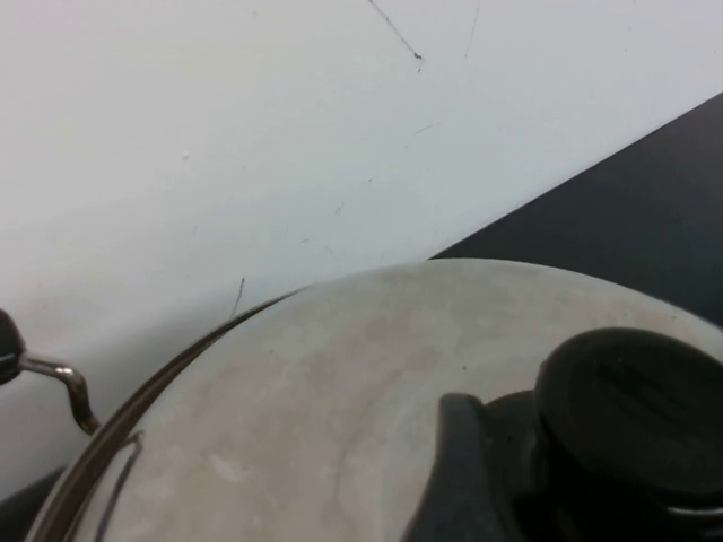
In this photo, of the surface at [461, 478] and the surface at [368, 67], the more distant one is the surface at [368, 67].
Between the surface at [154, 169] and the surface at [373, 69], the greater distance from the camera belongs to the surface at [373, 69].
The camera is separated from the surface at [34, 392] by 31.2 cm.
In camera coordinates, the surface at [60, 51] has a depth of 22.9 cm.
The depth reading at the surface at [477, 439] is 9.5 cm.
